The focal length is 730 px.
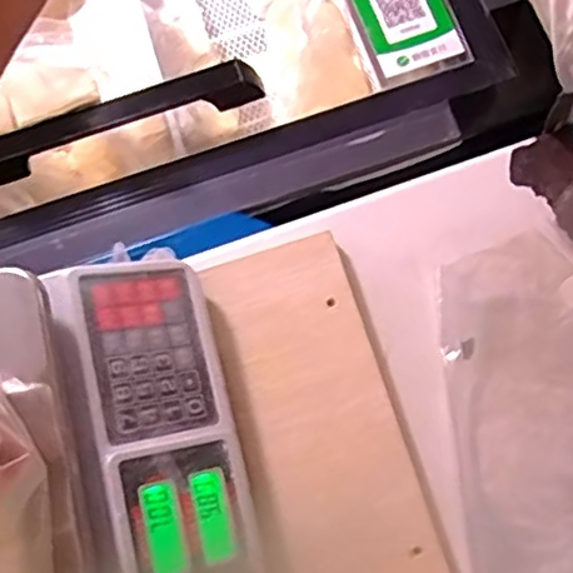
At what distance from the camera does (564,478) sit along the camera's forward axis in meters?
0.54

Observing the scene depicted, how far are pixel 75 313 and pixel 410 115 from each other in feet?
1.15

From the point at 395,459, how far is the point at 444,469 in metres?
0.04

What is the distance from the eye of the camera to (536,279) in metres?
0.58

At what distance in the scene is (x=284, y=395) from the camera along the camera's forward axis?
549mm

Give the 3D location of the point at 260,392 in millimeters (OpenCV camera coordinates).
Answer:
(-19, 79, 554)

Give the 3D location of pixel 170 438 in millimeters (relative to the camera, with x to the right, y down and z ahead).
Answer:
(-77, 102, 500)

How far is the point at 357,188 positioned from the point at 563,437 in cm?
27.9

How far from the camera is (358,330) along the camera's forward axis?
56.1 centimetres

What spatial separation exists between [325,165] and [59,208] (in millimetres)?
245

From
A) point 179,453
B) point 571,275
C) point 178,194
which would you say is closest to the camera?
point 179,453

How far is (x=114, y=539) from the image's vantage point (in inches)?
17.85

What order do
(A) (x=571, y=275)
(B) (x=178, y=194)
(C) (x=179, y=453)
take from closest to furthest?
1. (C) (x=179, y=453)
2. (A) (x=571, y=275)
3. (B) (x=178, y=194)

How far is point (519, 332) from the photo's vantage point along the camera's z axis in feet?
1.86

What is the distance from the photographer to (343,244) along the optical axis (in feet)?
1.96

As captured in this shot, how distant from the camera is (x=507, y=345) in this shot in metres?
0.56

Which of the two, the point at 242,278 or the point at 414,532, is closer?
the point at 414,532

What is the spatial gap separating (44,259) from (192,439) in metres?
0.25

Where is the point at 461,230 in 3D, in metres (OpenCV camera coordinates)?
(0.145, -0.046, 0.596)

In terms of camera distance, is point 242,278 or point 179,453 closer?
point 179,453

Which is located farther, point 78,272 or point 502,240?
point 502,240

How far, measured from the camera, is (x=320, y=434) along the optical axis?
0.54 meters

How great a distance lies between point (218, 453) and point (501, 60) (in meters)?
0.45
